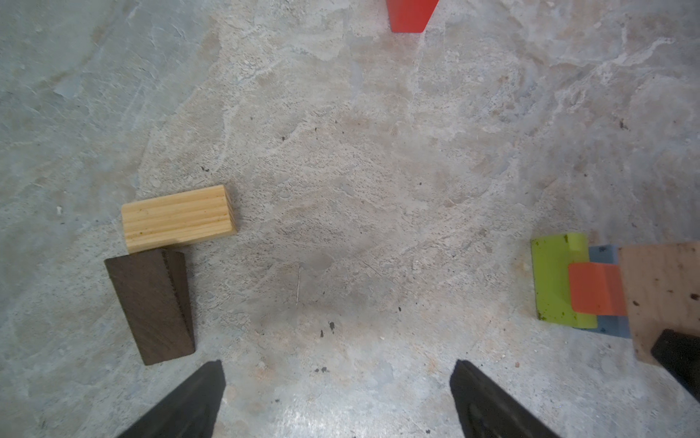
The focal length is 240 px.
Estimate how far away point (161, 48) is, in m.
0.180
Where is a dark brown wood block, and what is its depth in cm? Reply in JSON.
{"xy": [151, 307], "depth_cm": 14.2}
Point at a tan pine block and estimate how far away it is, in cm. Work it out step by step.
Position in the image: (178, 218)
Opposite edges: (172, 194), (182, 244)
Size in the image = sqrt((182 - 172)^2 + (244 - 194)^2) = 51 px
Real size: about 3.0 cm
Distance from the camera = focal length * real size / size in the image = 240 * 3.0 / 51 = 14.1 cm
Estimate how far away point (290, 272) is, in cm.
17.0
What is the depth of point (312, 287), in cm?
17.0
